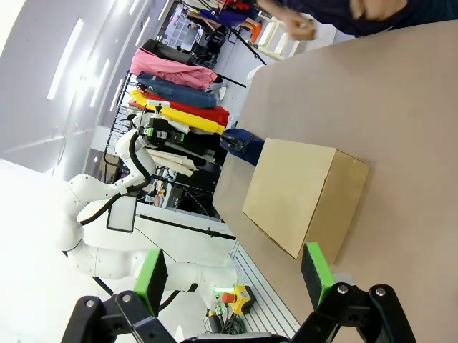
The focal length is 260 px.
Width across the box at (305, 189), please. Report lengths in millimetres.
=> 180mm
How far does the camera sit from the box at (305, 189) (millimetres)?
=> 408mm
